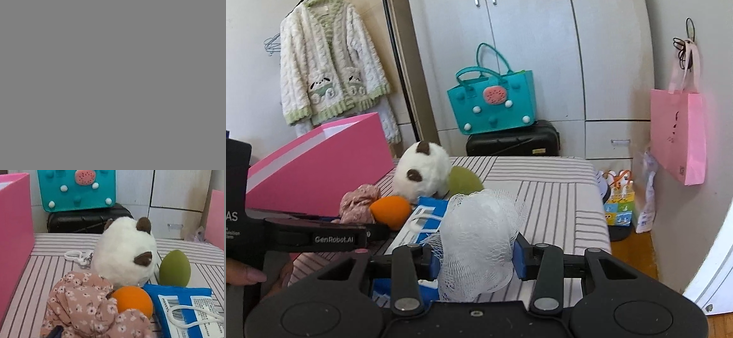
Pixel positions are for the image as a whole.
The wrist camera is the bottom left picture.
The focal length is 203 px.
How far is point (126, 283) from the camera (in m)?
0.20
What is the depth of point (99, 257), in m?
0.20
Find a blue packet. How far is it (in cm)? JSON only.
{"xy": [185, 311], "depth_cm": 17.7}
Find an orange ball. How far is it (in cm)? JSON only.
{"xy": [132, 300], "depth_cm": 16.0}
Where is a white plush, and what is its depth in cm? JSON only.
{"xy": [126, 257], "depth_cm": 18.7}
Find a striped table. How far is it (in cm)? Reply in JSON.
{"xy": [191, 252], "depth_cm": 31.3}
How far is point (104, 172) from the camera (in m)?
0.69
